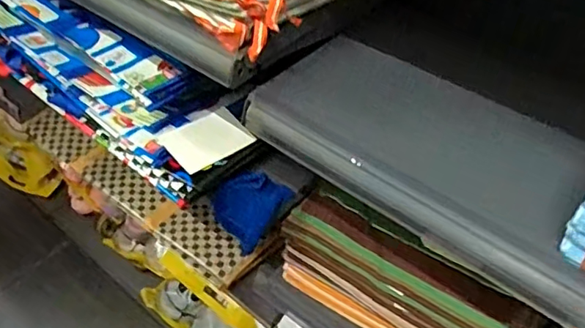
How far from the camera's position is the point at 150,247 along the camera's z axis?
1410 mm

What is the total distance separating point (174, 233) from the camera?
1059 mm

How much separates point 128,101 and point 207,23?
0.338 metres

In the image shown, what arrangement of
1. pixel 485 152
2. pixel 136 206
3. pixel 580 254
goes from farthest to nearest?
pixel 136 206 > pixel 485 152 > pixel 580 254

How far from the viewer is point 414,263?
0.738m

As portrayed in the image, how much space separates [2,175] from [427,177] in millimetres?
1541

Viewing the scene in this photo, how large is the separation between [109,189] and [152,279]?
0.394 meters

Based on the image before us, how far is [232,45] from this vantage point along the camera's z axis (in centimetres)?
57.2

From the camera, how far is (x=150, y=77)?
756 millimetres

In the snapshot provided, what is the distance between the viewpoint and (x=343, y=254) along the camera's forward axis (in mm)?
756

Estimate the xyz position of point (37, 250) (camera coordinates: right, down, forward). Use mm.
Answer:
(-826, 281, 1783)

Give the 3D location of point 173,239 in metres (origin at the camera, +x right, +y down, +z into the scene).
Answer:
(-0.227, 0.145, 1.050)

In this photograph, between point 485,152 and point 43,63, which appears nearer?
point 485,152

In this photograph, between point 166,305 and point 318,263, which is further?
point 166,305

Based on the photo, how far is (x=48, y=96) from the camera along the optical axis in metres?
0.933

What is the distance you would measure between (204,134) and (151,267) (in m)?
0.728

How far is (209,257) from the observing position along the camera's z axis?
101.9 centimetres

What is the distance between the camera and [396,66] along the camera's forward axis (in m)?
0.646

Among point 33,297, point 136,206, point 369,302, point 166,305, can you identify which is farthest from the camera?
point 33,297

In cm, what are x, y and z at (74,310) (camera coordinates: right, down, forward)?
(-63.5, 42.8, 160.5)

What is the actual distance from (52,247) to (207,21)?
4.720 ft

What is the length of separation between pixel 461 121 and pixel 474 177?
6.6 cm

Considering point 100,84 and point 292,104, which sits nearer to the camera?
point 292,104
